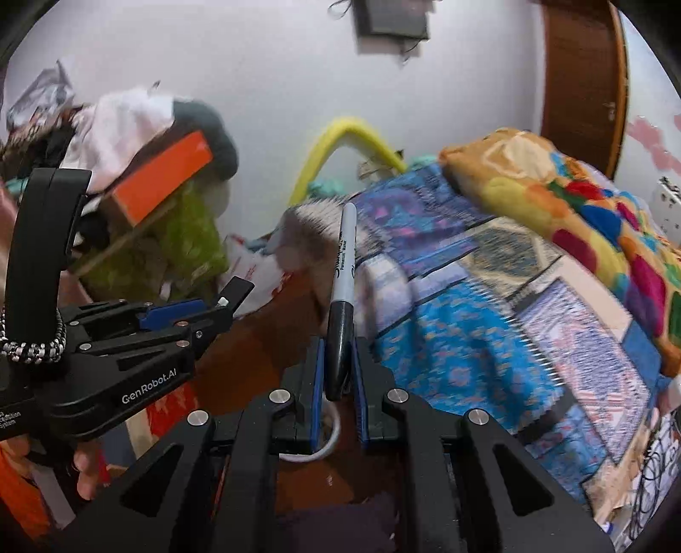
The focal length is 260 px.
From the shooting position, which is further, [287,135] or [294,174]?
[294,174]

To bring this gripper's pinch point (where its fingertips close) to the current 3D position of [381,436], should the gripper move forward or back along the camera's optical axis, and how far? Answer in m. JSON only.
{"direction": "back", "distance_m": 0.064}

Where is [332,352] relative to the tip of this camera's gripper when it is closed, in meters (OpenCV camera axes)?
(-0.001, -0.004, -0.009)

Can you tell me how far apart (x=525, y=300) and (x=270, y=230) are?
114.9 centimetres

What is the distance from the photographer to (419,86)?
1115 mm

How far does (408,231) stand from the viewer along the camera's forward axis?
457 millimetres

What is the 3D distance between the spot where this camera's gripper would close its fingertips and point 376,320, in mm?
289

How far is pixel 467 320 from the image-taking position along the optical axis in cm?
35.1

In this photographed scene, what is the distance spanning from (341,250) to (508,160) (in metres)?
0.76

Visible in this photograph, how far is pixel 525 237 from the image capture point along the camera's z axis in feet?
1.52

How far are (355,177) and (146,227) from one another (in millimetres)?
1069

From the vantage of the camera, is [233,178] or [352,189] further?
[352,189]

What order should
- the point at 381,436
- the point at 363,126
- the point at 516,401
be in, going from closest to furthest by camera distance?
the point at 381,436
the point at 516,401
the point at 363,126

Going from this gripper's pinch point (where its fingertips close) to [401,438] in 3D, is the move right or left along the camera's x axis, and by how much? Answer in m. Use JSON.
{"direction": "right", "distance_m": 0.019}

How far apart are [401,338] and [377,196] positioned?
1.054 feet

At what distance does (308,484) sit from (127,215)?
0.80m

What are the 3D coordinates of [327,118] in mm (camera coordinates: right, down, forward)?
(-25, -749, 1041)

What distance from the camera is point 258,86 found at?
31.95 inches

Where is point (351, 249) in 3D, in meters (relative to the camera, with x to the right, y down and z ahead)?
(0.012, -0.020, 0.161)

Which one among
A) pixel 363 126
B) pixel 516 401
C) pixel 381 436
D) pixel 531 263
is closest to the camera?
pixel 381 436

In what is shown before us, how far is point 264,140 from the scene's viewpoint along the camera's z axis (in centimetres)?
97.7

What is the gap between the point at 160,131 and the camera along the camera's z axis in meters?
0.47

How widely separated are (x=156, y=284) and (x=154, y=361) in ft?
2.26

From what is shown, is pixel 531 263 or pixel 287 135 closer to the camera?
pixel 531 263

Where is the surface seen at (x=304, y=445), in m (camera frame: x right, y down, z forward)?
(-0.008, 0.048, 0.066)

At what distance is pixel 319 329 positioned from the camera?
3.146 ft

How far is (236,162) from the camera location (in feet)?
2.84
